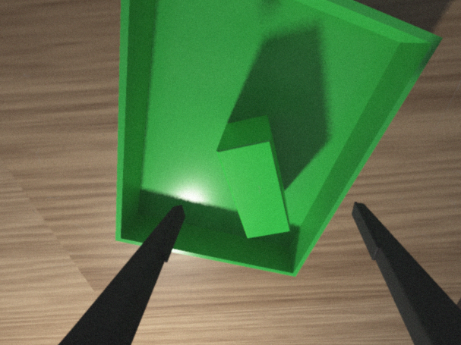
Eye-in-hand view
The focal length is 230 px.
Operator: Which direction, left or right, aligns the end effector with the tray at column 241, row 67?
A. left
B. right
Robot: A
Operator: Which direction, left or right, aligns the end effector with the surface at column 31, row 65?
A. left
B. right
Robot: A
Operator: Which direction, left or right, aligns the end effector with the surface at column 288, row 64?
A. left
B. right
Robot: B
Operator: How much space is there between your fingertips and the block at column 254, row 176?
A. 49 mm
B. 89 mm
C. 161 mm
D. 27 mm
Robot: D
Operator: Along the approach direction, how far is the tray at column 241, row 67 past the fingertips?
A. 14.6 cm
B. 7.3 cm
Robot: B
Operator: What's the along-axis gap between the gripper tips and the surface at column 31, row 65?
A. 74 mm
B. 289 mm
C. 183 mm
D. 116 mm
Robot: A
